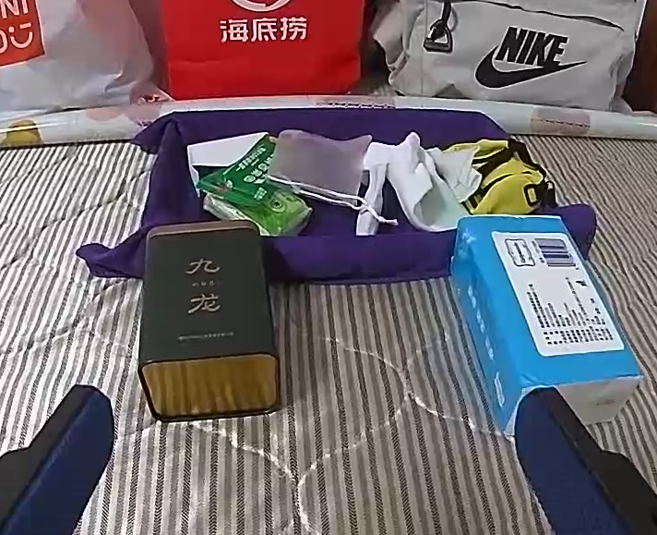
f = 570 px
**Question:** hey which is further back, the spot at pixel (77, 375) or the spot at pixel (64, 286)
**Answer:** Looks like the spot at pixel (64, 286).

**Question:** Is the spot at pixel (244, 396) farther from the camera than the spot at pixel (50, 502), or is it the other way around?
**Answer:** The spot at pixel (244, 396), I'd say.

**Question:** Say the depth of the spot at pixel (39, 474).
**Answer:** Around 8.0 centimetres.

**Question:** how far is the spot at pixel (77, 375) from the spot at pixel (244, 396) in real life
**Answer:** Around 12.3 centimetres, point to point.

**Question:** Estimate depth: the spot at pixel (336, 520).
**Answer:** Somewhere near 30.0 centimetres.

